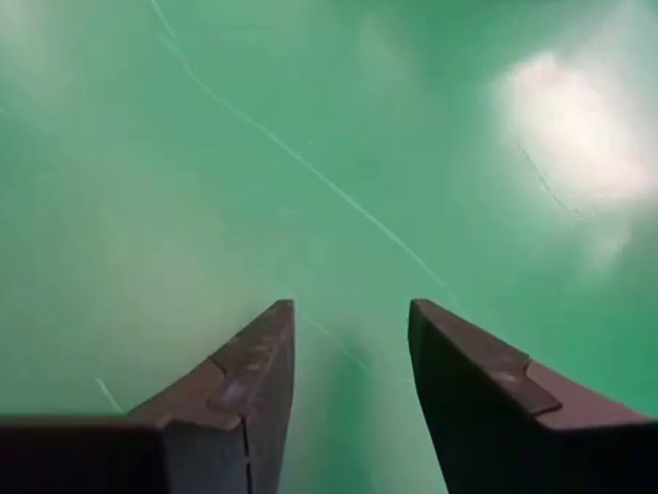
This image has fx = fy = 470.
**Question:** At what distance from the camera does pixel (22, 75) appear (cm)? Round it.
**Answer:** Pixel (22, 75) sits about 12 cm away.

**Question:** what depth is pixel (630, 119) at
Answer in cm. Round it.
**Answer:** 21 cm, roughly.

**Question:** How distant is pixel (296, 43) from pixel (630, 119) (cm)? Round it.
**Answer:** It comes to 15 cm.

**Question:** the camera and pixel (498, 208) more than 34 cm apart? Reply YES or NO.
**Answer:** NO

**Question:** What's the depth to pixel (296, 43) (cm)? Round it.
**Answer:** The camera is 16 cm from pixel (296, 43).

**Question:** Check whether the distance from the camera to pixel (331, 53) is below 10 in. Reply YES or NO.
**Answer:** YES

